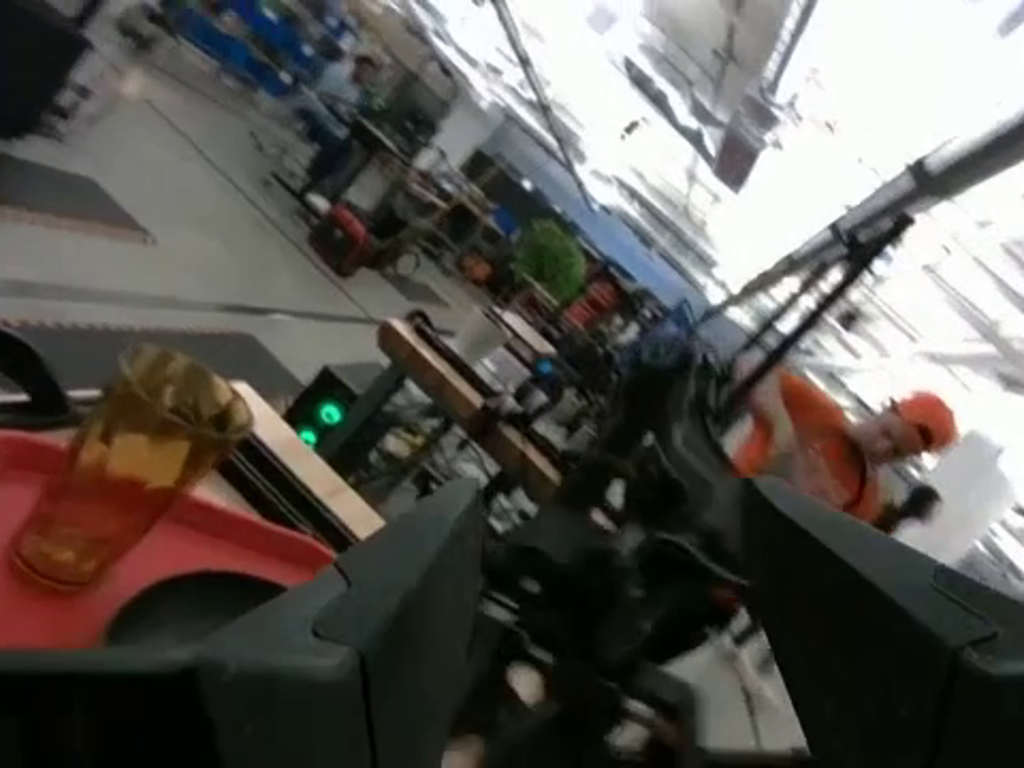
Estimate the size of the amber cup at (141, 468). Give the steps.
Real size ≈ 16.9 cm
Endpoints: (69, 588), (202, 367)
Apparent size = sqrt((202 - 69)^2 + (588 - 367)^2) = 258 px
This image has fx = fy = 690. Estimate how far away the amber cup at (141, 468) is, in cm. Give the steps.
Distance = focal length * real size / apparent size = 690 * 16.9 / 258 = 45.2 cm
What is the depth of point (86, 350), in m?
2.334
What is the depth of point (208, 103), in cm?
566.3
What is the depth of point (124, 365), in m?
0.427
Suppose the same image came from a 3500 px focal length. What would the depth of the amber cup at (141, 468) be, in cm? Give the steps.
Distance = focal length * real size / apparent size = 3500 * 16.9 / 258 = 229.3 cm
